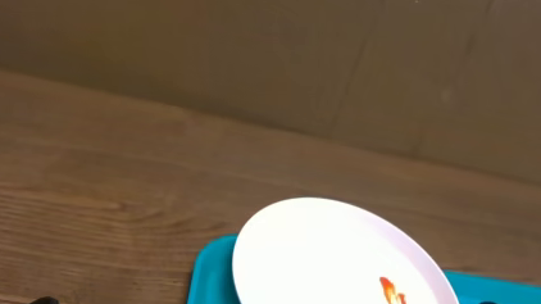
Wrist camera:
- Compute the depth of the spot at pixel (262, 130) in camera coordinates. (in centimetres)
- 61.0 centimetres
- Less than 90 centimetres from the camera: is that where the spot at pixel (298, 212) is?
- Yes
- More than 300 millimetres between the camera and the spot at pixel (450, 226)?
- Yes
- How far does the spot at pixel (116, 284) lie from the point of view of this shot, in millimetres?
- 302 millimetres
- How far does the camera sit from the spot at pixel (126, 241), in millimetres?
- 342 millimetres
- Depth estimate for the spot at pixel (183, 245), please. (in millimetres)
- 356 millimetres
